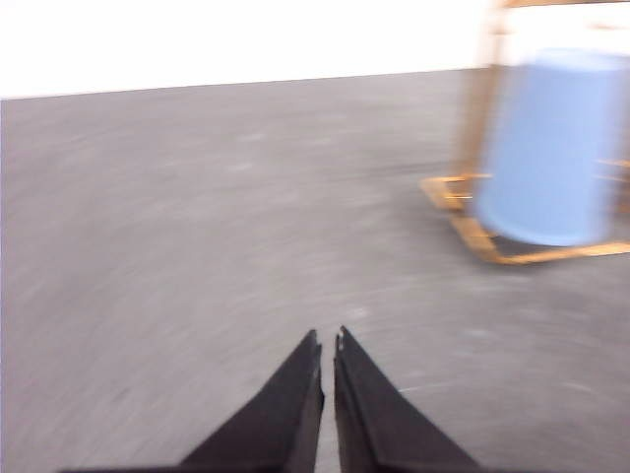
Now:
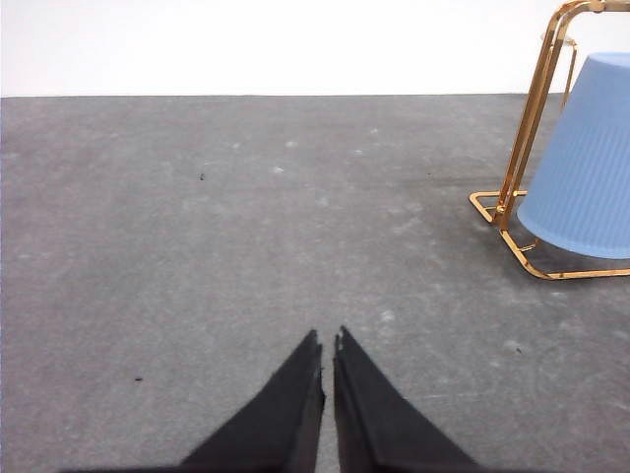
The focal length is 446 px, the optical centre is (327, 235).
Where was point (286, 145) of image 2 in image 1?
[249, 138]
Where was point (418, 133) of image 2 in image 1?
[382, 121]
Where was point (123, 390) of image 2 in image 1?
[111, 405]
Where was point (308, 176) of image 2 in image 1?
[276, 172]
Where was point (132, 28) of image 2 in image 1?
[83, 21]
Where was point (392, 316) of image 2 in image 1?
[365, 312]
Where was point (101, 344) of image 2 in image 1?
[84, 360]
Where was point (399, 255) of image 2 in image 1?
[369, 250]
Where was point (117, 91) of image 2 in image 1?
[71, 87]
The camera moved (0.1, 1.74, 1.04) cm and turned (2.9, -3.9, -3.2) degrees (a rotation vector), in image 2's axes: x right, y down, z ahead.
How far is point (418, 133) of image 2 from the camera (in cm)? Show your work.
In image 1: (382, 121)
Lens distortion: small
With the camera's turn undone = (382, 121) rotated by (-2.9, 3.9, 3.2) degrees = (418, 148)
Disparity in y = 148 - 133 = 15 px
Pixels from centre = 148 - 235 = -87 px
Depth = (focal length * move down - pixels from centre * move ahead) / disparity = (446 * 1.74 - (-87) * 1.04) / 15 = (776.04 - (-90.48)) / 15 = 866.52 / 15 = 57.8 cm
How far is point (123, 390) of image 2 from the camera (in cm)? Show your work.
In image 1: (111, 405)
Lens distortion: small
With the camera's turn undone = (111, 405) rotated by (-2.9, 3.9, 3.2) degrees = (134, 414)
Disparity in y = 414 - 390 = 24 px
Pixels from centre = 414 - 235 = 179 px
Depth = (focal length * move down - pixels from centre * move ahead) / disparity = (446 * 1.74 - 179 * 1.04) / 24 = (776.04 - 186.16) / 24 = 589.88 / 24 = 24.6 cm
